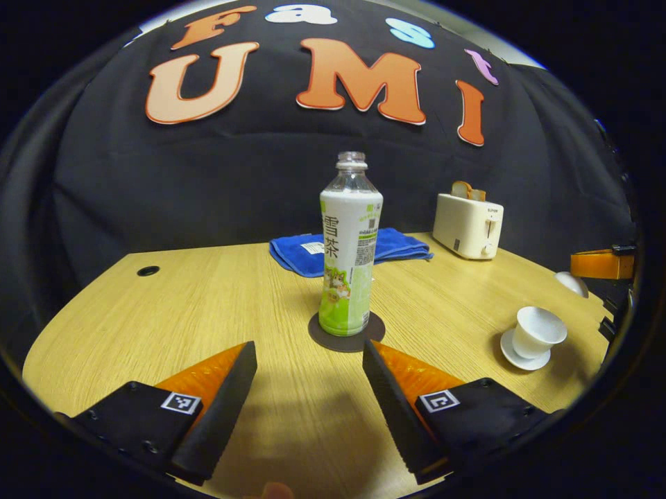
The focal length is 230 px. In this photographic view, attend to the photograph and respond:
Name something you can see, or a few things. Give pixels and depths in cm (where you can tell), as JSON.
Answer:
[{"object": "water bottle", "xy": [349, 249]}, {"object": "dark round coaster", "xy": [320, 333], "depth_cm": 26.1}, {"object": "teacup", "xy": [540, 329]}, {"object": "counter", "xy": [195, 305], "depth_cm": 28.8}]

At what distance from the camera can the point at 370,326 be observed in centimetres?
27.7

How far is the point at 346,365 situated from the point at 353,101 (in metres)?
0.664

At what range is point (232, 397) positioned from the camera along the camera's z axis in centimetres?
8.2

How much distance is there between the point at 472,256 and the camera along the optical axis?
1.781 ft

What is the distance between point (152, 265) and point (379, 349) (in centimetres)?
53.2

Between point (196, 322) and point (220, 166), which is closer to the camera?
point (196, 322)

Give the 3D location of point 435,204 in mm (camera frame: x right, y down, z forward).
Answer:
(366, -181, 715)

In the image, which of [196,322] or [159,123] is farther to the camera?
[159,123]

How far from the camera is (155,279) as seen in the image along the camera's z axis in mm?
342

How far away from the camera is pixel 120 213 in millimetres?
388

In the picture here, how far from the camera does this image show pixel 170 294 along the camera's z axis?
0.305 m

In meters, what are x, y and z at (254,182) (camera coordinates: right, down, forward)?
(-0.195, -0.195, 0.514)

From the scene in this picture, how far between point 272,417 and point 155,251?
595mm

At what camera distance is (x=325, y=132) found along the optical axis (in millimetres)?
510

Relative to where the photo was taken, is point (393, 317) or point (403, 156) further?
point (403, 156)

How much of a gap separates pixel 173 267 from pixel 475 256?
78.1 centimetres

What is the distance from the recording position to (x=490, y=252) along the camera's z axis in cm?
53.3
